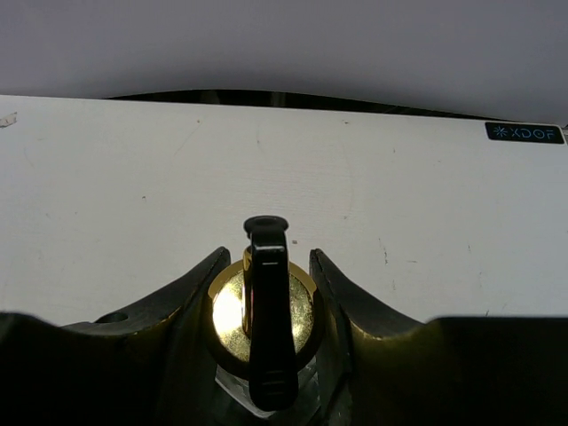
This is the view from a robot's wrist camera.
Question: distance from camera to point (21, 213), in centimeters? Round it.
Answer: 45 centimeters

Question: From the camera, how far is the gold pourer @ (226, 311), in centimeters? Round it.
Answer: 11 centimeters

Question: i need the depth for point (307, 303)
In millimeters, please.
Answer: 105 millimeters

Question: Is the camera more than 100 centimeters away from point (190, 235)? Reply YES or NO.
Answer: NO

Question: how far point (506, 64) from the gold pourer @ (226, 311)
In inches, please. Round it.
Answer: 21 inches

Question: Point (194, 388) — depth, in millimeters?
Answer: 86 millimeters

